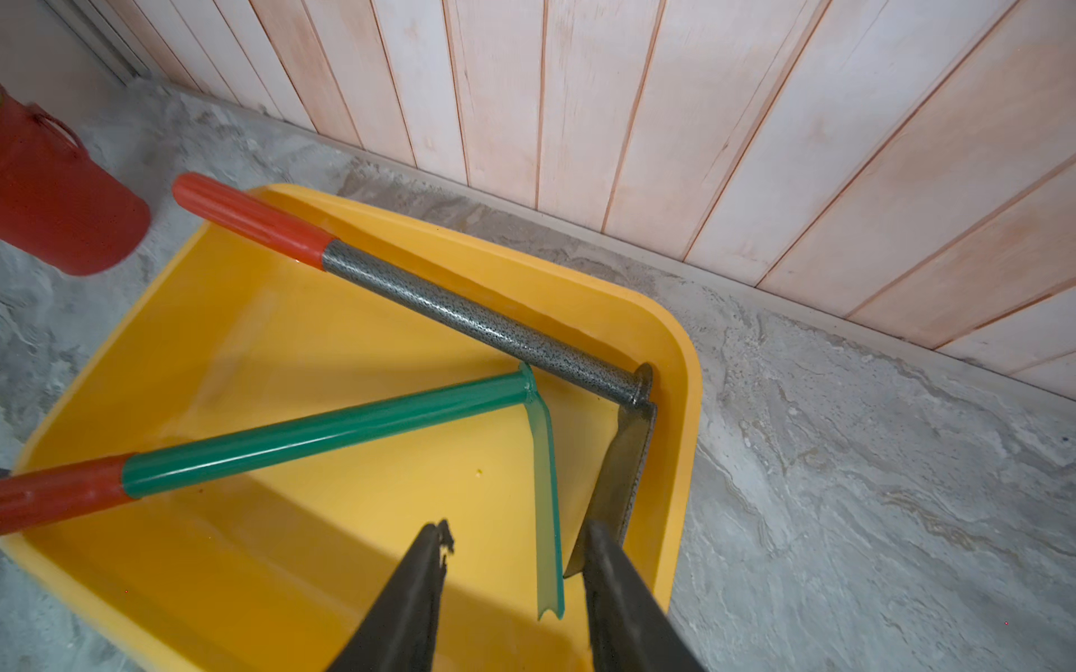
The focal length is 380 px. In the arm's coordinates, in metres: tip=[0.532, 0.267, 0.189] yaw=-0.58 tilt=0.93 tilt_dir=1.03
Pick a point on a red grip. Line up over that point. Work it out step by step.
Red grip: at (210, 199)
Going straight down, the gripper lands at: (532, 538)
Error right in the image: about -0.190 m
Error up in the image: about 0.170 m
Image right, in the arm's axes = (cos(yaw), sin(yaw)) = (cos(-0.58), sin(-0.58)) = (0.836, -0.548)
Image up, in the arm's axes = (-sin(yaw), cos(yaw)) = (0.548, 0.836)
Move = error right * image right + error up * image up = -0.190 * (0.836, -0.548) + 0.170 * (0.548, 0.836) = (-0.066, 0.246) m
New position = tip + move = (0.532, 0.267) + (-0.066, 0.246) = (0.466, 0.513) m
Distance to move = sqrt((-0.066)^2 + 0.246^2) = 0.255 m
Already lined up (within 0.02 m)? 0.255 >= 0.02, so no
